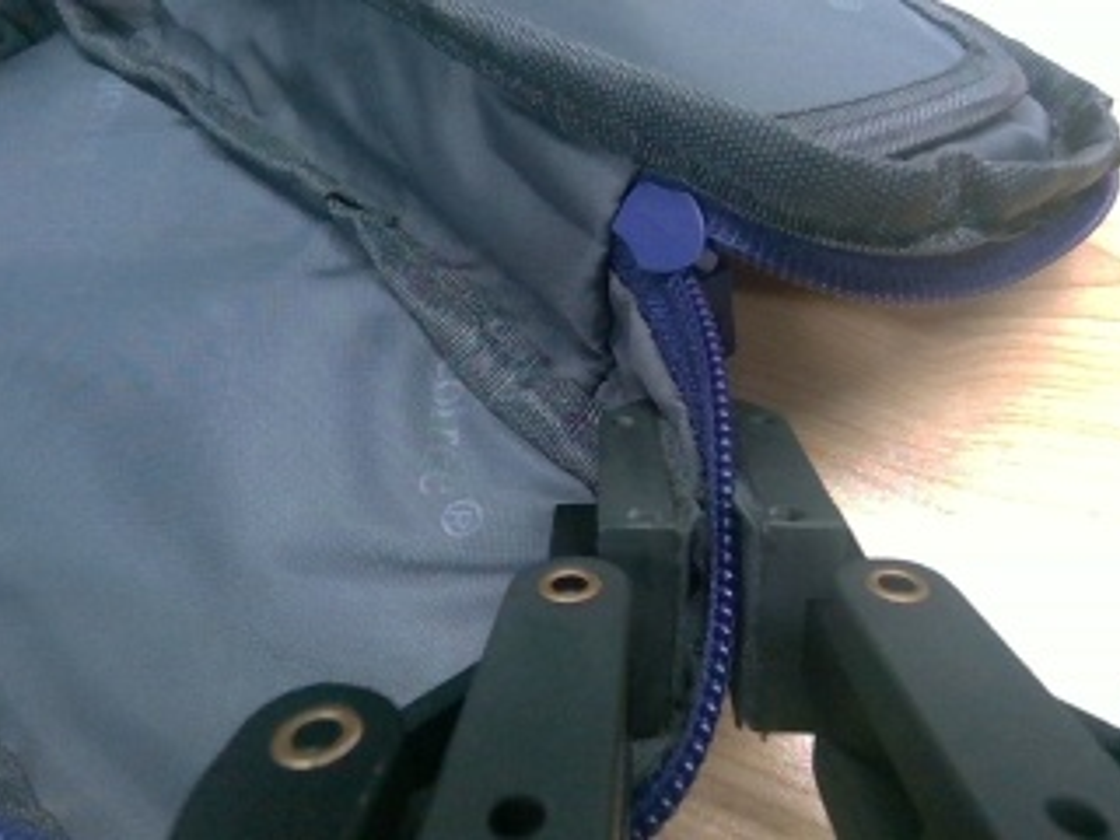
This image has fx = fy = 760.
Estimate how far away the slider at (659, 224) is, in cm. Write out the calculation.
True span ≈ 1.0 cm
Opposite edges: (659, 187), (659, 271)
Apparent span = 271 − 187 = 84 px
Distance = focal length × true span / apparent span = 760 × 1.0 / 84 = 9.0 cm
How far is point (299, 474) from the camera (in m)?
0.100
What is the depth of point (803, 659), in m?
0.076
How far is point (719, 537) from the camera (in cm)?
8.4
